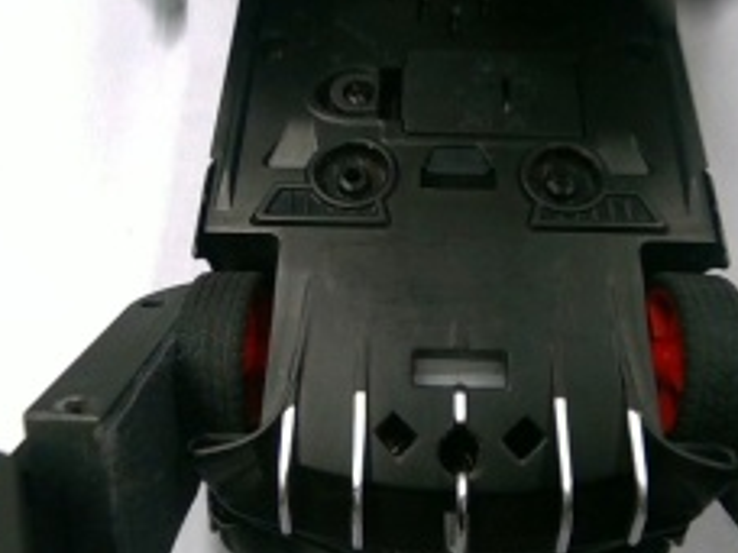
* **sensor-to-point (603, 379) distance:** 7.1 centimetres
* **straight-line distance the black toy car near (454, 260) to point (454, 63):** 2.9 centimetres
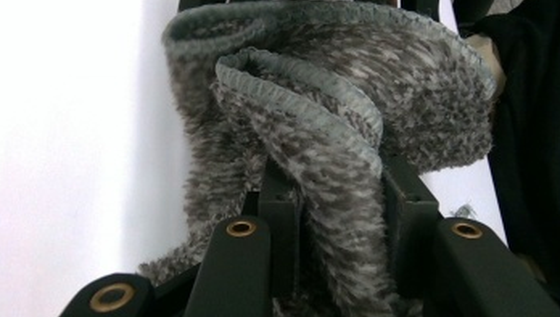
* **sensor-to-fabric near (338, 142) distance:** 7.9 centimetres
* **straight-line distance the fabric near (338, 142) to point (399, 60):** 2.7 centimetres
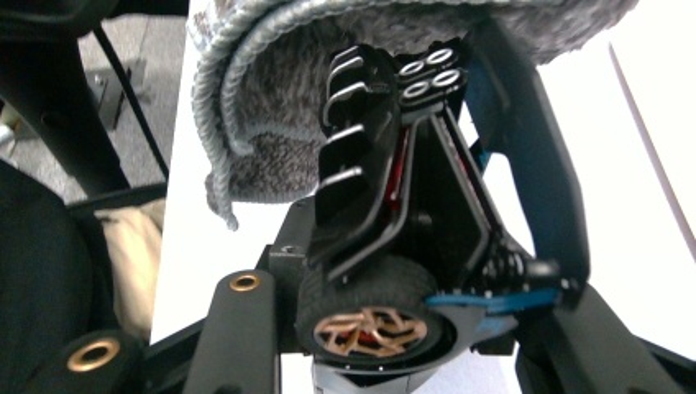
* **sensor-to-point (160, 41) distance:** 137.2 centimetres
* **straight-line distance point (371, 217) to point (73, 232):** 29.5 centimetres
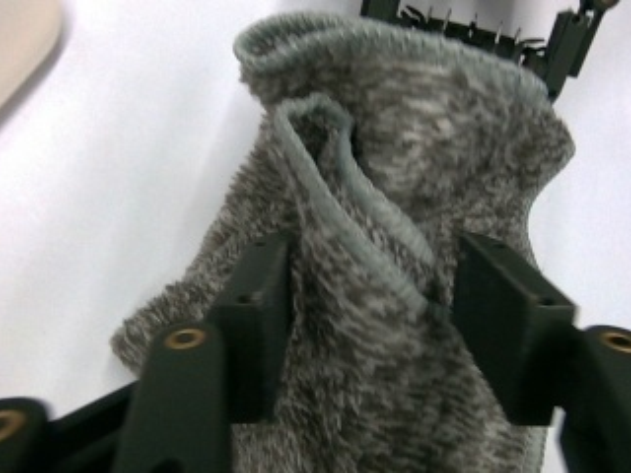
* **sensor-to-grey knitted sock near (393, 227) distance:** 10.8 centimetres
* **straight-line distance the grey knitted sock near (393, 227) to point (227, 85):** 13.1 centimetres
